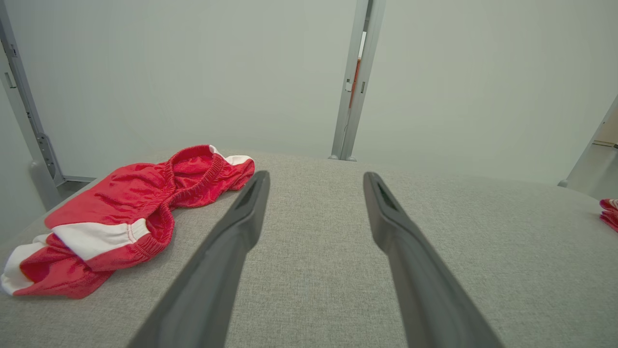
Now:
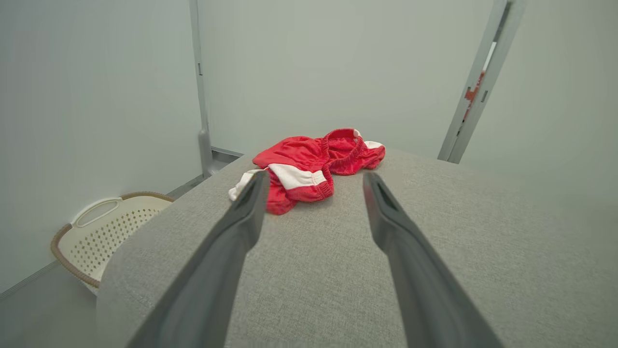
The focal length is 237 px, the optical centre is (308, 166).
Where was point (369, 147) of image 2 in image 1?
[232, 163]
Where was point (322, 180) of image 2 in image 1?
[143, 233]
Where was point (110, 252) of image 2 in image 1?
out of view
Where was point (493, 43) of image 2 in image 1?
[363, 33]
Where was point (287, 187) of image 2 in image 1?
[84, 258]
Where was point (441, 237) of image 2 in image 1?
[308, 269]
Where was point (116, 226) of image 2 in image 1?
out of view
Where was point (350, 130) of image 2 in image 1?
[205, 147]
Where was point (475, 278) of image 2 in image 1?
[342, 319]
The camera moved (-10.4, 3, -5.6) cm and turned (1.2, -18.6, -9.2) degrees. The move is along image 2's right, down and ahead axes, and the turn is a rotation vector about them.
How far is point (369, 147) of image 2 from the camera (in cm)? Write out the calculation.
In image 1: (232, 163)
Lens distortion: small
With the camera's turn undone = (232, 163) rotated by (-1.2, 18.6, 9.2) degrees = (312, 162)
Parallax in x = 312 − 369 = -57 px
Pixels from centre = 312 − 308 = 4 px
Depth = (focal length × move right − pixels from centre × move ahead) ÷ parallax = (237 × (-10.4) − 4 × (-5.6)) ÷ (-57) = (-2464.8 − (-22.4)) ÷ (-57) = -2442.4 ÷ (-57) = 42.8 cm
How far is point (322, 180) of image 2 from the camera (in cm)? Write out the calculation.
In image 1: (143, 233)
Lens distortion: small
With the camera's turn undone = (143, 233) rotated by (-1.2, 18.6, 9.2) degrees = (231, 210)
Parallax in x = 231 − 322 = -91 px
Pixels from centre = 231 − 308 = -77 px
Depth = (focal length × move right − pixels from centre × move ahead) ÷ parallax = (237 × (-10.4) − (-77) × (-5.6)) ÷ (-91) = (-2464.8 − 431.2) ÷ (-91) = -2896 ÷ (-91) = 31.8 cm
